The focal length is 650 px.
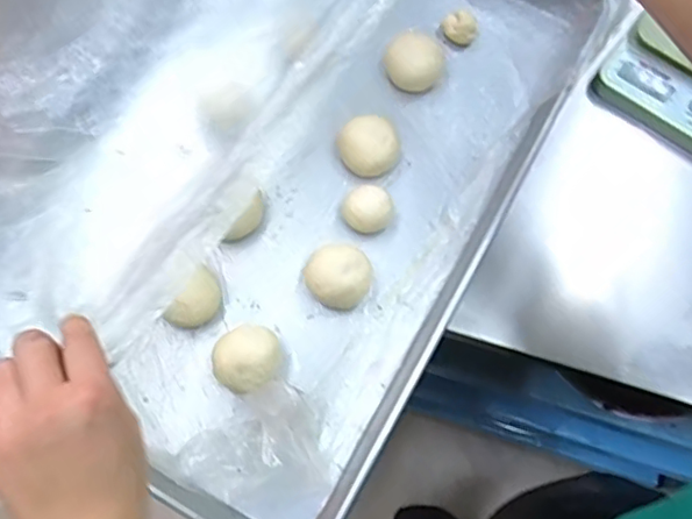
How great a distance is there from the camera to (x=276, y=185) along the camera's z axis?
62.9 centimetres

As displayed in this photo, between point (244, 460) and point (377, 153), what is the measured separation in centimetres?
30.0

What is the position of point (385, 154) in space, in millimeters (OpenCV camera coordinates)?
(37, -100, 620)

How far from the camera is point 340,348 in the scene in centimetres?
57.7

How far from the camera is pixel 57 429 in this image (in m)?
0.323

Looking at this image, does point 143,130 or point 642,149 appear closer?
point 143,130

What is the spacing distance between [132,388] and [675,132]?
56.0 cm

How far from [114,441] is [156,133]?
0.765ft

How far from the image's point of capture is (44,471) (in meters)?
0.322

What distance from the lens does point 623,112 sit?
65.0 cm

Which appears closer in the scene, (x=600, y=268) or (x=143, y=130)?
(x=143, y=130)

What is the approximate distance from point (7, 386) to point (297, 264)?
299mm

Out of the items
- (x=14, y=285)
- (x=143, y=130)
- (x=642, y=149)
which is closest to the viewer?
(x=14, y=285)

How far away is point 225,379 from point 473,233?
0.835ft

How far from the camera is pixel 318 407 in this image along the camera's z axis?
1.832 feet

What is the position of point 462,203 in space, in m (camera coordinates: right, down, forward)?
(0.109, -0.053, 0.613)

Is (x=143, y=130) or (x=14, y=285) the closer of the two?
(x=14, y=285)

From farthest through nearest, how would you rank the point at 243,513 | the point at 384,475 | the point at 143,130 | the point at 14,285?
the point at 384,475 > the point at 243,513 > the point at 143,130 > the point at 14,285

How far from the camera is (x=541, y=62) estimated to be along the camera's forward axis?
656 millimetres

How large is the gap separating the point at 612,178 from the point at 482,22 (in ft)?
0.696

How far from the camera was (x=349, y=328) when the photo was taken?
58.1 cm

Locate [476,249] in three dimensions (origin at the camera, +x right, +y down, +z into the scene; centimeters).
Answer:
(11.3, -0.9, 56.7)

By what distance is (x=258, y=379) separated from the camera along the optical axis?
540 mm
